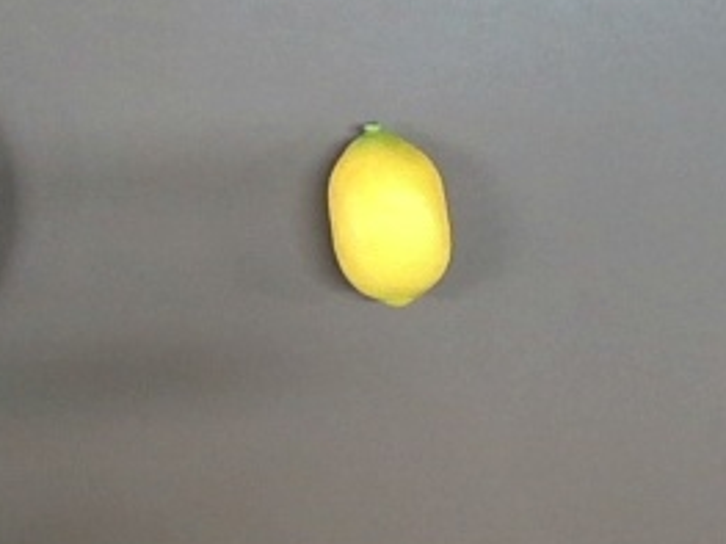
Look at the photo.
distance from camera to the spot at pixel x=503, y=6? Answer in a sentence.
Answer:
By my estimate, the spot at pixel x=503, y=6 is 22.4 in from the camera.
In this photo, does the spot at pixel x=415, y=415 lie less than 40 in from the point the shot was taken from? Answer yes or no.
Answer:
Yes.
how far away is the spot at pixel x=86, y=78 from the camera in this shot
Answer in a sentence.
Answer:
In this image, the depth of the spot at pixel x=86, y=78 is roughly 22.6 in.
What's the 3D distance the spot at pixel x=122, y=34 to the spot at pixel x=489, y=335? Answer in a sentence.
Answer:
The 3D distance between the spot at pixel x=122, y=34 and the spot at pixel x=489, y=335 comes to 10.2 in.
Looking at this photo, what's the depth of the spot at pixel x=274, y=481? Answer in a sentence.
Answer:
Measured from the camera, the spot at pixel x=274, y=481 is 24.6 in away.
Let me know the depth of the spot at pixel x=401, y=349. Answer in a sentence.
Answer:
The estimated depth of the spot at pixel x=401, y=349 from the camera is 24.0 in.
please estimate depth for the spot at pixel x=122, y=34
Answer in a sentence.
Answer:
The spot at pixel x=122, y=34 is at a depth of 22.5 in.
